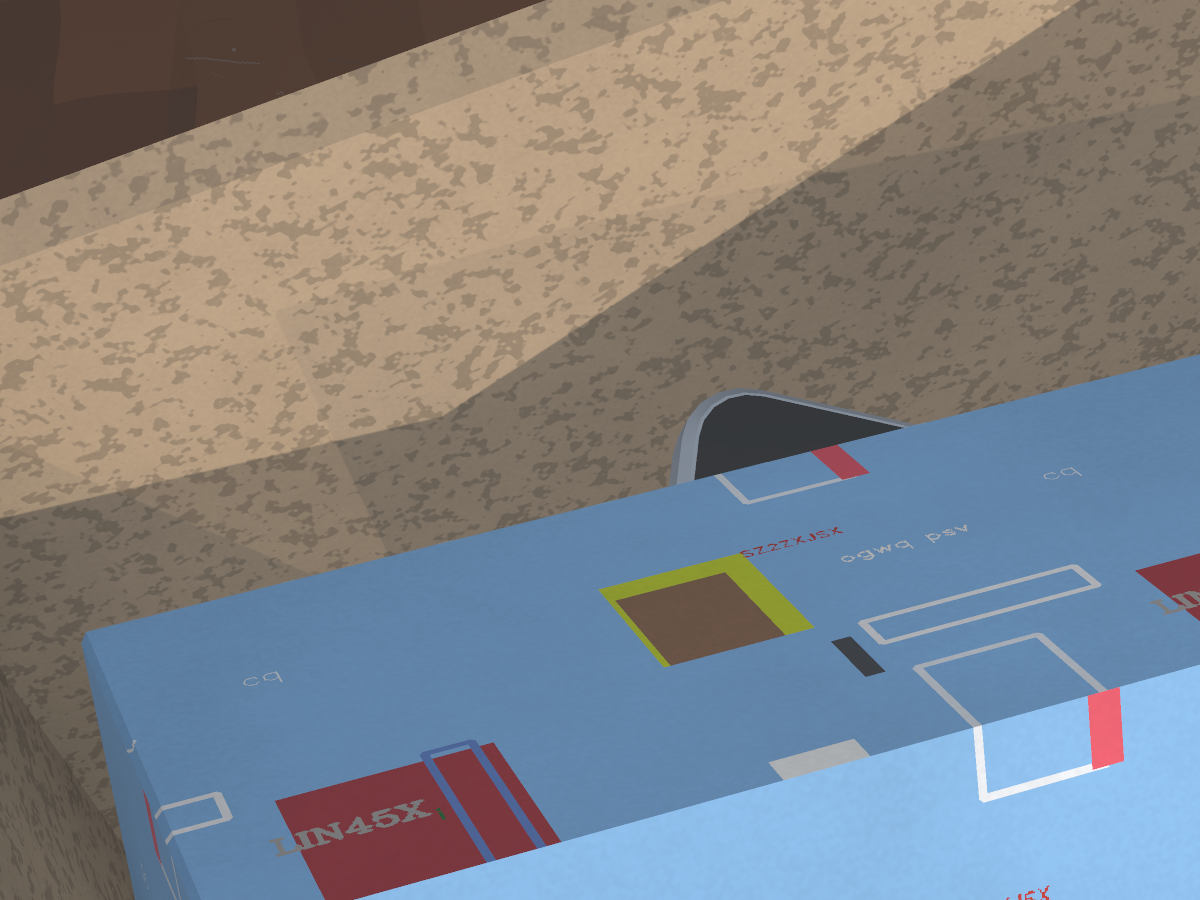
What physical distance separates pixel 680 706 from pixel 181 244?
12.3cm

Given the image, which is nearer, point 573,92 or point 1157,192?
point 573,92

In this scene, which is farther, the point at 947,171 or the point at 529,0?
the point at 529,0

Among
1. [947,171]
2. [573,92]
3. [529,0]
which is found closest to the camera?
[573,92]

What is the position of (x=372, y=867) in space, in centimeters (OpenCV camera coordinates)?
(-2.1, 3.8, 27.4)

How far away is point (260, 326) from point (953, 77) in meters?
0.10

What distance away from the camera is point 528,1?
620mm

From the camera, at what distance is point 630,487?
1.520 ft

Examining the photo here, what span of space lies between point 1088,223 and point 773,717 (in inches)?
6.91

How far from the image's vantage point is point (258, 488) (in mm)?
434

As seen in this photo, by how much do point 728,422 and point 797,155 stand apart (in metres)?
0.04

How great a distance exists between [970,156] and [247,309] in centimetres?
10.4

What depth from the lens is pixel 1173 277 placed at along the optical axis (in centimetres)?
46.4

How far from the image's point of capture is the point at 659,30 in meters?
0.39

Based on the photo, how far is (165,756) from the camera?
299 mm

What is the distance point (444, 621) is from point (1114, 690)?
7.3 cm

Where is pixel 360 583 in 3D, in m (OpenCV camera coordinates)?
(-0.026, 0.015, 0.331)

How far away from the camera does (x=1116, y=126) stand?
0.43 metres

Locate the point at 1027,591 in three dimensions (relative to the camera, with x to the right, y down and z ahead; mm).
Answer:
(44, 14, 309)

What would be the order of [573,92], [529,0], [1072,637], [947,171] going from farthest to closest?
[529,0], [947,171], [573,92], [1072,637]

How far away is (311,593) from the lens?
33.0cm

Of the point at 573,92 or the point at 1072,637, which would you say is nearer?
the point at 1072,637

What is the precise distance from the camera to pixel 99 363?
402 mm
